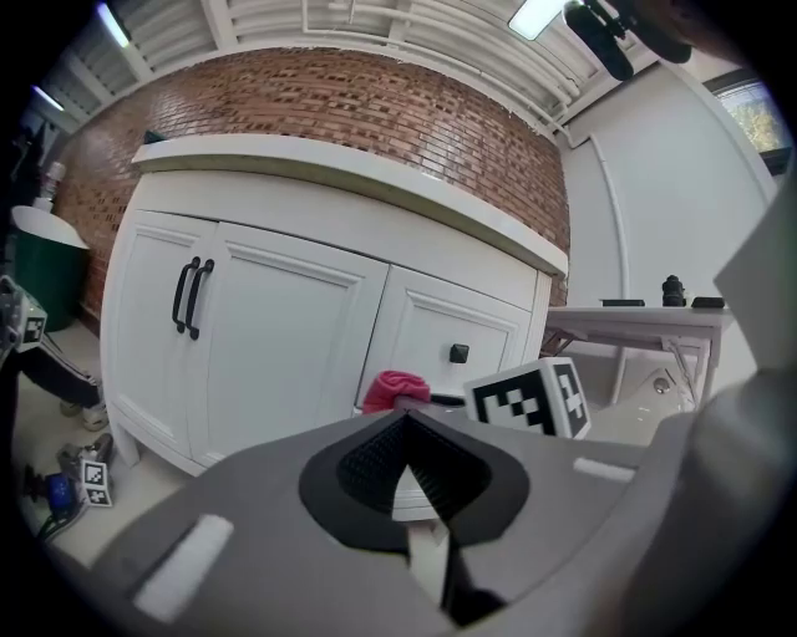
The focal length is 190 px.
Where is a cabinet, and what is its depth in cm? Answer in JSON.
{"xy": [275, 336], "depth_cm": 24.0}
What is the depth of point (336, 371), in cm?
26.0
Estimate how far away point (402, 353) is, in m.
0.282
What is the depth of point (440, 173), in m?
0.776
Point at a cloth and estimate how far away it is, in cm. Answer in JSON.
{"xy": [395, 390], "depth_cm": 22.0}
